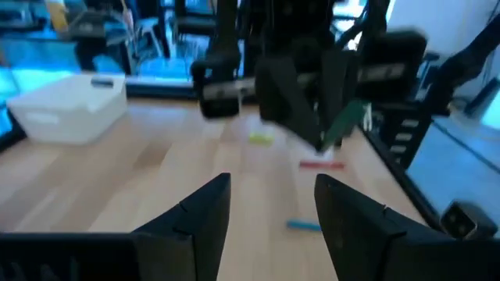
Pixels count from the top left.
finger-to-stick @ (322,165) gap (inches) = 15
